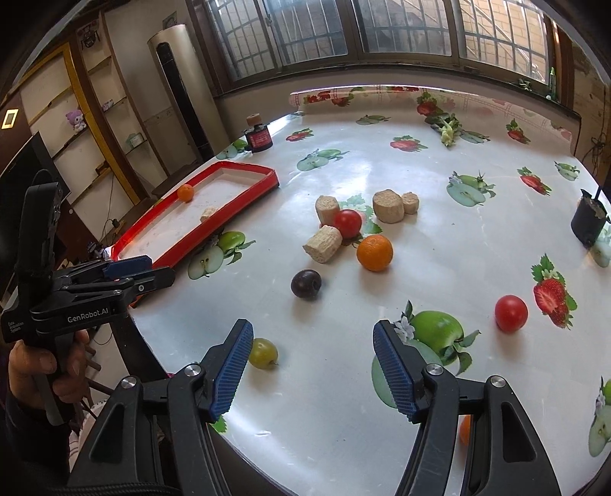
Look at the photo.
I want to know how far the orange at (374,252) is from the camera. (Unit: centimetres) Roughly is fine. 21 centimetres
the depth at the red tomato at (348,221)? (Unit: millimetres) 244 millimetres
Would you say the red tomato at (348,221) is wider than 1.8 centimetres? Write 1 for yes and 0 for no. 1
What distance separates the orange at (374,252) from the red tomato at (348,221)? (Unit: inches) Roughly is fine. 2 inches
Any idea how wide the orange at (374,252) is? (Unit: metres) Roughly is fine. 0.03 metres
